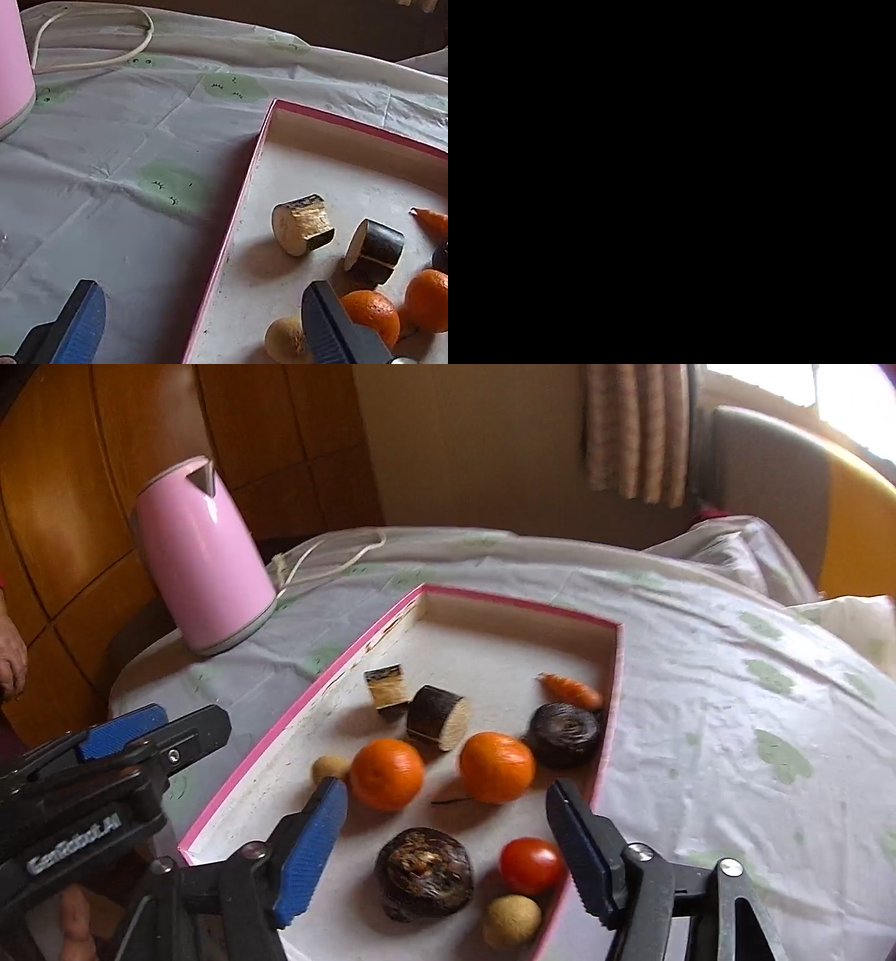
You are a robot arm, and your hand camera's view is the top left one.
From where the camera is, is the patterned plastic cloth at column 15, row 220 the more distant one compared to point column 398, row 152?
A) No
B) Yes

A

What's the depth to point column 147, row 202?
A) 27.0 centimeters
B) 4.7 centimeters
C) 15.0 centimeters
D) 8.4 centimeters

A

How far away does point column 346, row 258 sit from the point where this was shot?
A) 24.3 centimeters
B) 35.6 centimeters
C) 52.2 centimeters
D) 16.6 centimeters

A

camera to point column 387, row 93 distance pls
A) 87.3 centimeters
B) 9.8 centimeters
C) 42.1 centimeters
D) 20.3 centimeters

C

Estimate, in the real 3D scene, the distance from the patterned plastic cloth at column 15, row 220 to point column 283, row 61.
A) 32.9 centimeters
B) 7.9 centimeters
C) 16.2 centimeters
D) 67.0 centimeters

A

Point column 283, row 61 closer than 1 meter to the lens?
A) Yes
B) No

A

